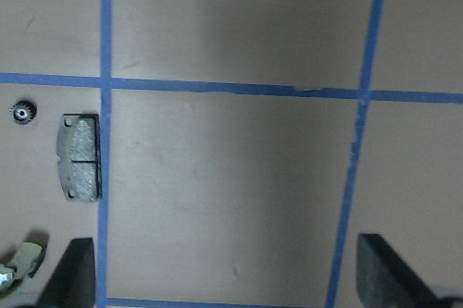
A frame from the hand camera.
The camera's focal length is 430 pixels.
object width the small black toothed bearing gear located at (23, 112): 2 cm
